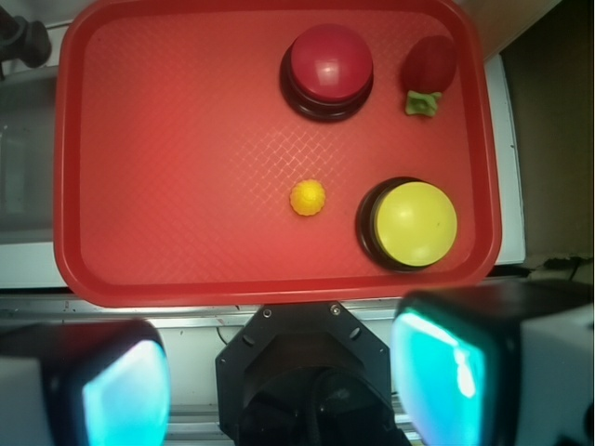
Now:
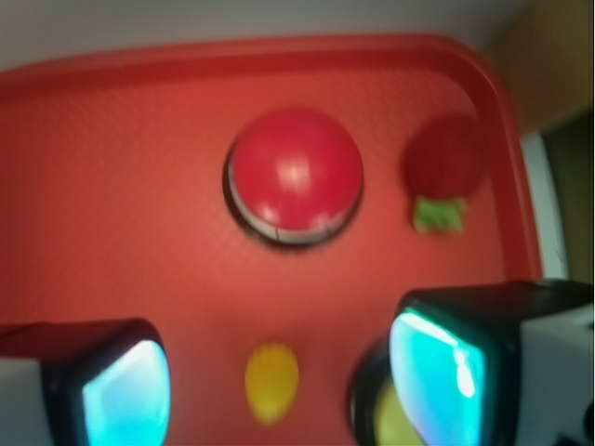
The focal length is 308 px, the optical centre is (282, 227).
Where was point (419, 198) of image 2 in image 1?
[410, 92]
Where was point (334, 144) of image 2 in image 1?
[355, 44]
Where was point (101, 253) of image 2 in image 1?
[194, 119]
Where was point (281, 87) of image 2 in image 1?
[318, 17]
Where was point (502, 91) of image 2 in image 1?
[469, 25]
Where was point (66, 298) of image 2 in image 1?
[169, 148]
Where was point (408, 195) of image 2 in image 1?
[403, 92]
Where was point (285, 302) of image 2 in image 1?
[318, 156]
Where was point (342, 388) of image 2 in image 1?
[354, 214]
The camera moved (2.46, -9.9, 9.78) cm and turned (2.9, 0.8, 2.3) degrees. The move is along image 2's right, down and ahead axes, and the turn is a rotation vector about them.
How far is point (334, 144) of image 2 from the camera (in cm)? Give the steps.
Same point in image 1: (355, 44)
Lens distortion: too large to triangulate
Depth by eye ≈ 16.0 cm
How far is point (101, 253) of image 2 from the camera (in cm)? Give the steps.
Same point in image 1: (194, 119)
Lens distortion: small
With the camera's turn undone = (194, 119) rotated by (-2.9, -0.8, -2.3) degrees = (187, 139)
Parallax in y = 139 - 253 = -114 px
Pixels from centre = 139 - 227 = -88 px
Depth = (focal length · move down - pixels from centre · move ahead) / parallax = (308 · (-9.9) - (-88) · 9.78) / (-114) = (-3049.2 - (-860.64)) / (-114) = -2188.56 / (-114) = 19.2 cm
